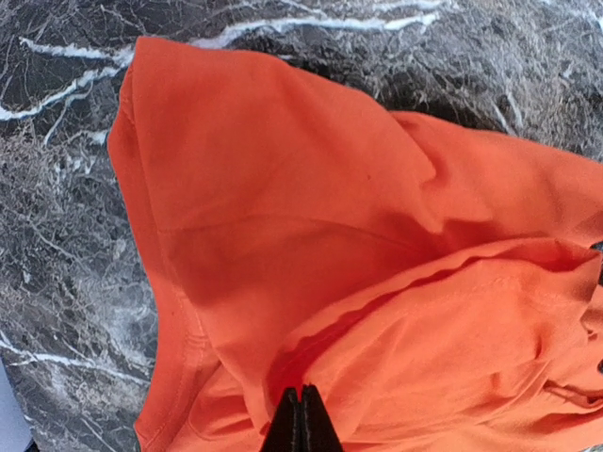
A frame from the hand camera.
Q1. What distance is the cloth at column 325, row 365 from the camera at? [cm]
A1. around 11.5 centimetres

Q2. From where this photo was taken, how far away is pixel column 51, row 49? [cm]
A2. around 12.3 centimetres

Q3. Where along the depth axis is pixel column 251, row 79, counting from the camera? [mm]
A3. around 101 millimetres

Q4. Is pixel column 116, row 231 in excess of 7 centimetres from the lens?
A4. yes

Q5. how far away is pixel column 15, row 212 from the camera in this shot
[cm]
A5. around 14.4 centimetres

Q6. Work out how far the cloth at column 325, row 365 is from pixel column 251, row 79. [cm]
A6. around 10.7 centimetres

